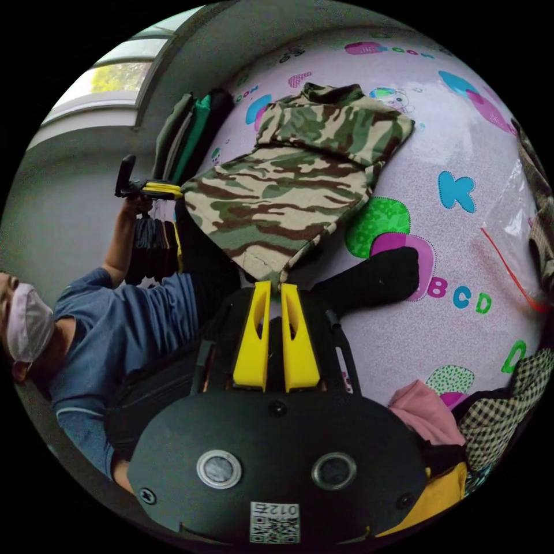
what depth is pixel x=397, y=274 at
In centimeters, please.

Roughly 23.4 cm from the viewpoint.

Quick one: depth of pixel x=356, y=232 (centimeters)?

29.5 cm, roughly.

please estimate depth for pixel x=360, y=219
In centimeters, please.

About 28.4 cm from the camera.

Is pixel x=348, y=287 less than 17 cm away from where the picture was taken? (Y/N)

N

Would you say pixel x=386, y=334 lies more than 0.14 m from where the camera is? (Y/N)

Y

